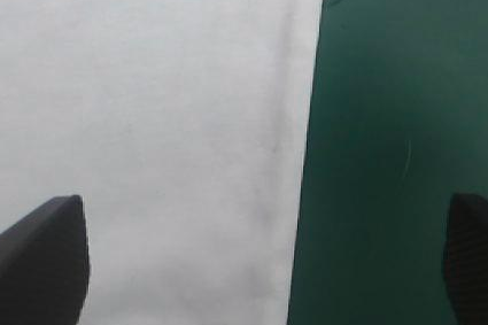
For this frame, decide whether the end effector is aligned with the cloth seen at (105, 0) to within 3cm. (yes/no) no
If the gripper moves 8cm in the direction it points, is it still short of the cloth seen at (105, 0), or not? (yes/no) yes
